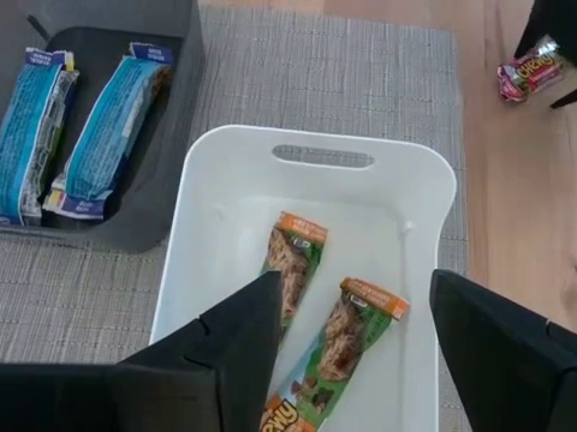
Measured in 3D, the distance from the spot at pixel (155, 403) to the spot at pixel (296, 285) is 0.20 meters.
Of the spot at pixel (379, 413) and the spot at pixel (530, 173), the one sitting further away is the spot at pixel (530, 173).
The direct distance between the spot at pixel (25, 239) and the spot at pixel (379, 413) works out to 0.25 meters.
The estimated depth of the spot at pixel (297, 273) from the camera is 0.24 meters.
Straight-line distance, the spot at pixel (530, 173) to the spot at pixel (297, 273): 0.20 meters.
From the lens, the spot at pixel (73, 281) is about 0.26 meters away.
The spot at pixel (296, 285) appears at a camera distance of 0.24 meters.
